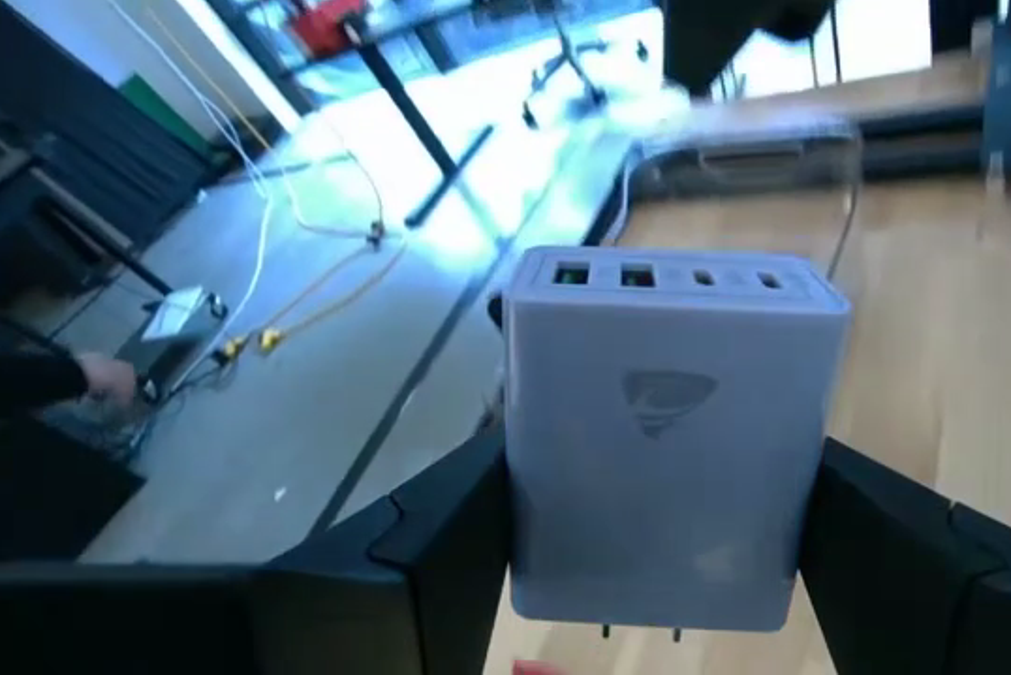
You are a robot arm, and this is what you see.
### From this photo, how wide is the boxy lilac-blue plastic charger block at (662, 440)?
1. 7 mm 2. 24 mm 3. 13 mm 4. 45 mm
4. 45 mm

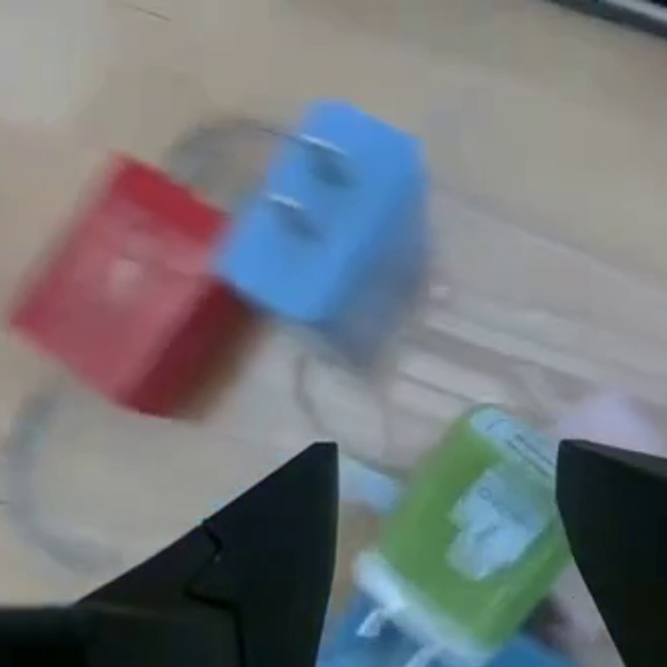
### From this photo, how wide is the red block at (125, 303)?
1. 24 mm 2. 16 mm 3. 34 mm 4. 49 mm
4. 49 mm

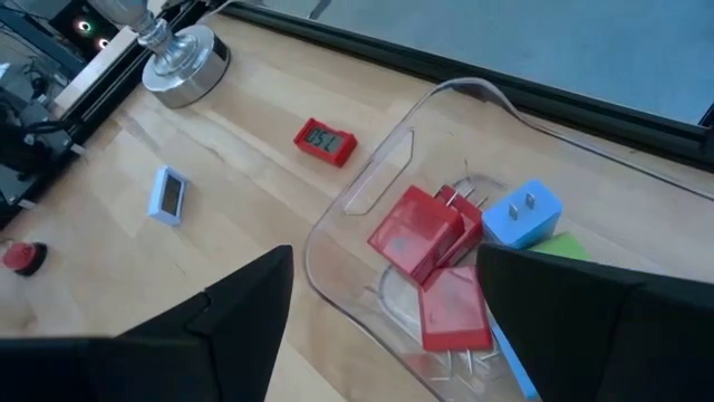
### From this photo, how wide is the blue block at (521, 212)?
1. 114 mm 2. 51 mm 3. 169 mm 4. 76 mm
2. 51 mm

